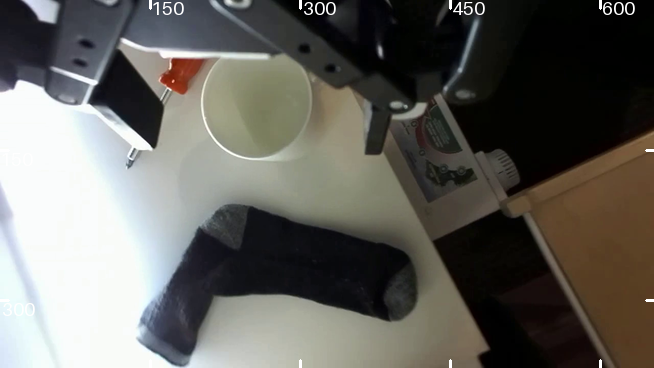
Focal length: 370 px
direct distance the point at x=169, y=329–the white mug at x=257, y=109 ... 23.7 cm
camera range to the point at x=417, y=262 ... 36.0 cm
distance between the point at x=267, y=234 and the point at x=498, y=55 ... 31.1 cm
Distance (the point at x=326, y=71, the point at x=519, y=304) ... 116.2 cm
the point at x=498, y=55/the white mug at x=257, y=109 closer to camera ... the point at x=498, y=55
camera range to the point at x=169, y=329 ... 37.5 cm
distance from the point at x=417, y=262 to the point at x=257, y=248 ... 15.7 cm
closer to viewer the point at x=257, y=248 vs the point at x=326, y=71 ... the point at x=326, y=71
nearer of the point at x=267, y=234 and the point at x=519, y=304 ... the point at x=267, y=234
